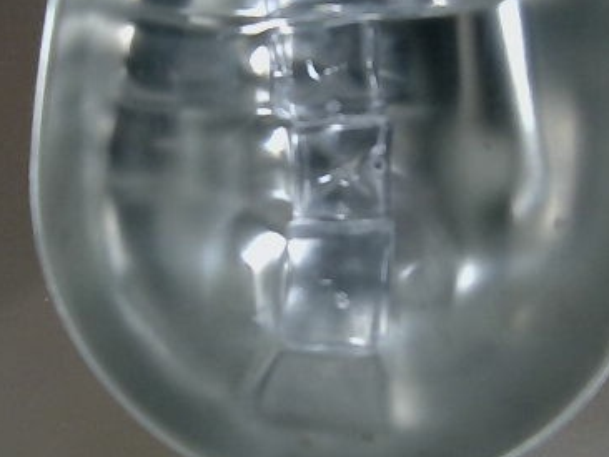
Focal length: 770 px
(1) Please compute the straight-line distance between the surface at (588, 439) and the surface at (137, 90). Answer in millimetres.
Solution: 274 mm.
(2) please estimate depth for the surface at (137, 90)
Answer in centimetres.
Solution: 13.6 cm.
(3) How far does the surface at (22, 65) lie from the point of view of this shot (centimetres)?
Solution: 28.0 cm.
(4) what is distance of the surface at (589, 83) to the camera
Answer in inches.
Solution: 5.7 in.
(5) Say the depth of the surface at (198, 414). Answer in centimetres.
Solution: 11.4 cm.
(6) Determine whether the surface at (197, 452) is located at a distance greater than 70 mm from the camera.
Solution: Yes.
